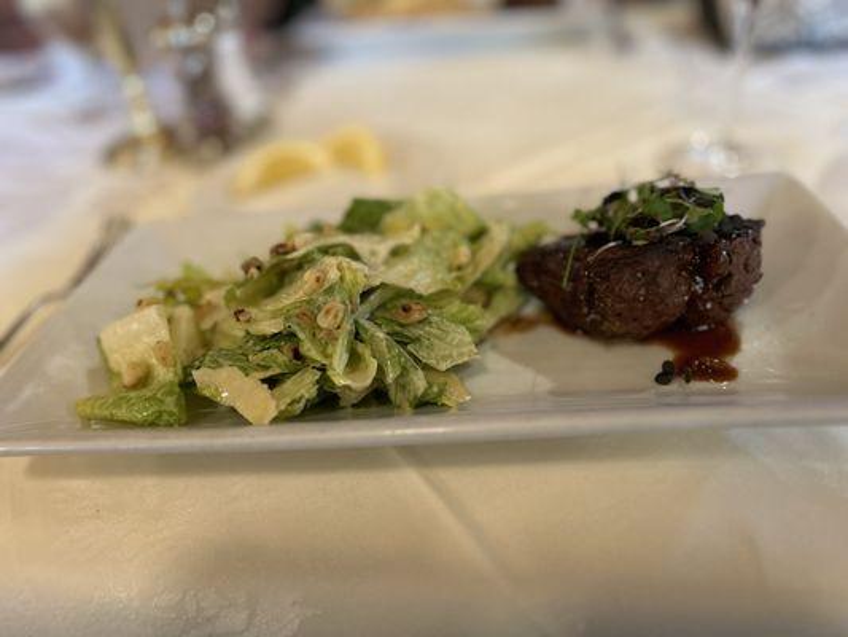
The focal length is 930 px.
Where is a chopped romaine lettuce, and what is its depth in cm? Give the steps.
Location: (322, 317)
Endpoints: (77, 406), (541, 234)
Size in the image = sqrt((541 - 77)^2 + (406 - 234)^2) = 495 px
True size: about 18.4 cm
Depth = focal length * true size / size in the image = 930 * 18.4 / 495 = 34.6 cm
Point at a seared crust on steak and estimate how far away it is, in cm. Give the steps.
Location: (648, 279)
Endpoints: (530, 289), (759, 266)
Size in the image = sqrt((759 - 530)^2 + (289 - 266)^2) = 230 px
True size: about 8.6 cm
Depth = focal length * true size / size in the image = 930 * 8.6 / 230 = 34.8 cm
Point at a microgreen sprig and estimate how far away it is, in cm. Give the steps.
Location: (649, 214)
Endpoints: (571, 244), (723, 195)
Size in the image = sqrt((723 - 571)^2 + (244 - 195)^2) = 160 px
True size: about 6.0 cm
Depth = focal length * true size / size in the image = 930 * 6.0 / 160 = 34.9 cm
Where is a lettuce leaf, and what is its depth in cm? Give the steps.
Location: (137, 406)
Endpoints: (77, 408), (185, 405)
Size in the image = sqrt((185 - 77)^2 + (408 - 405)^2) = 108 px
True size: about 3.7 cm
Depth = focal length * true size / size in the image = 930 * 3.7 / 108 = 31.9 cm
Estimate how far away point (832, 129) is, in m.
0.520
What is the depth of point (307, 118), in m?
0.657
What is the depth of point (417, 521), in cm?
30.2
